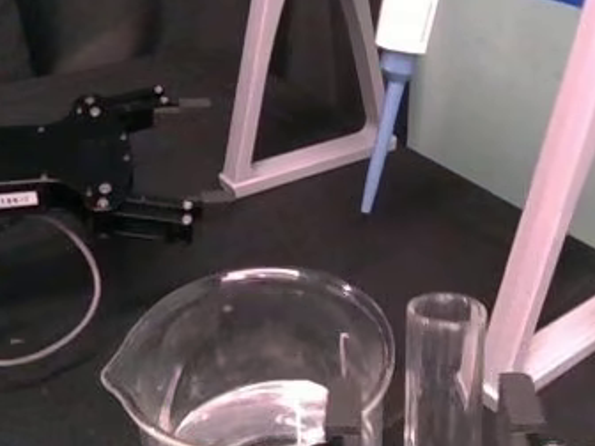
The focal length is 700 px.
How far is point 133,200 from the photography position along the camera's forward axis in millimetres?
385

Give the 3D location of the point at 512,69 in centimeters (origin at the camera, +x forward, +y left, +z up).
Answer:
(88.6, -28.3, 20.2)

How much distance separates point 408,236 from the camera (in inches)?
21.06

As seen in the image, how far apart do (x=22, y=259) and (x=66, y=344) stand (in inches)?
3.93

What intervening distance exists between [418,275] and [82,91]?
466mm

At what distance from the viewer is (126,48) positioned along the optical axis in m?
0.86

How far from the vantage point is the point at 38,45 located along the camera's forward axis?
800 mm

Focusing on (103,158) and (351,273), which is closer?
(103,158)

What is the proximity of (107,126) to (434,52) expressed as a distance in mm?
682

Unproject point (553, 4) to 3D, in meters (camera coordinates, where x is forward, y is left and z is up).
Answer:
(0.795, -0.306, 0.262)

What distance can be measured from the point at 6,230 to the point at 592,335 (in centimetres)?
41.7

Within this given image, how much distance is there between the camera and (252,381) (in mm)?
313

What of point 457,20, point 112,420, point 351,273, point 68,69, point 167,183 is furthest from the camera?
point 457,20

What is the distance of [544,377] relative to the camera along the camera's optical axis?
393mm

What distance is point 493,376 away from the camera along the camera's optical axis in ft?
1.22

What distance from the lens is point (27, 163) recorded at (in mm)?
381

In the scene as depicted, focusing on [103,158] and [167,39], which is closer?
[103,158]
